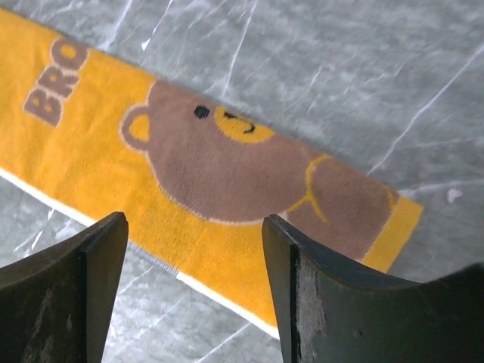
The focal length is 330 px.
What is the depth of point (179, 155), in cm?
25.3
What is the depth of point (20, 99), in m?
0.29
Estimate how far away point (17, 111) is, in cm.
28.7
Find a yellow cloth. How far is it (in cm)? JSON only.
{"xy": [60, 111], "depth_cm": 27.9}
